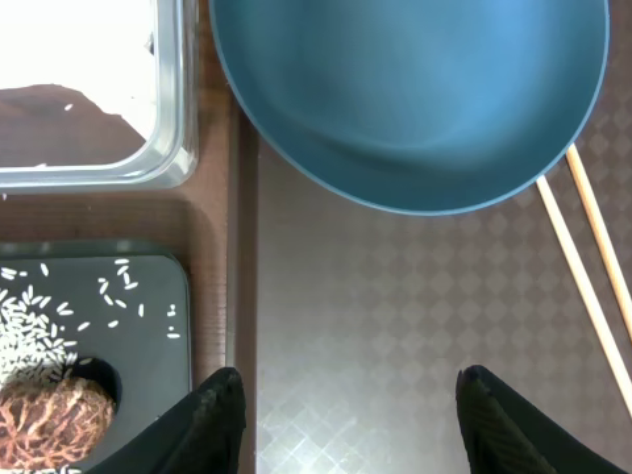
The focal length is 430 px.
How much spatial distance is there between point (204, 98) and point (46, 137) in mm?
84

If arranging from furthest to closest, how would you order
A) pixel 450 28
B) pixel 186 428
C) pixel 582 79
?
pixel 450 28 > pixel 582 79 > pixel 186 428

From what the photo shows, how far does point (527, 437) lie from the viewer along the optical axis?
0.06 metres

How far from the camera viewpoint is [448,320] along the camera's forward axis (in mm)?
251

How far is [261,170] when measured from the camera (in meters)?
0.24

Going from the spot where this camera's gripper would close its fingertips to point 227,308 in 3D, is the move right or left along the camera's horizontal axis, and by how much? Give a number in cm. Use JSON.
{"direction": "left", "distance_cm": 5.6}

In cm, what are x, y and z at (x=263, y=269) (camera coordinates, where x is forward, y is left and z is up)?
(24.3, 2.8, -1.8)

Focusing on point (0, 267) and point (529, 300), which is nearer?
point (0, 267)

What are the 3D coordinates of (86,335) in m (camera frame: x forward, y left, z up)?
(0.235, 0.121, -0.052)

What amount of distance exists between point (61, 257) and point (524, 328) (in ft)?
0.88

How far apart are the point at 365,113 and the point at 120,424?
21.8cm

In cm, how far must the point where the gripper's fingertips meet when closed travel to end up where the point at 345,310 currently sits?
15.2

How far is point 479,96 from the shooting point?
254 mm

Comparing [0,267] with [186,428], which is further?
[0,267]

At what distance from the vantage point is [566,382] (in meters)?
0.26

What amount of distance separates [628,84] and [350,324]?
23.9cm

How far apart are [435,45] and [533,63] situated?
62mm

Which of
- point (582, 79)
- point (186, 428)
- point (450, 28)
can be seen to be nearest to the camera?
point (186, 428)

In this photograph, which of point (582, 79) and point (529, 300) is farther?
point (529, 300)

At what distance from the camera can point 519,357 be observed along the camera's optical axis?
0.26 m

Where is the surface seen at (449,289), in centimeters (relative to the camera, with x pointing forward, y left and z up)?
(25.2, -8.1, -3.1)

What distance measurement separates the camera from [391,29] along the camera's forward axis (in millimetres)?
250

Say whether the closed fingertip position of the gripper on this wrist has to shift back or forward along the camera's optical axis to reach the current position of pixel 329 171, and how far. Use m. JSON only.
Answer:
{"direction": "forward", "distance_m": 0.125}

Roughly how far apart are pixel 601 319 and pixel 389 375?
144 millimetres

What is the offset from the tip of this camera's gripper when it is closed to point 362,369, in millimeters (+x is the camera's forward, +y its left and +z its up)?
(152, -20, -43)

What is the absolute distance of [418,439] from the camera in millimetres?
250

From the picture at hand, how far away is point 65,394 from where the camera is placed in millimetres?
215
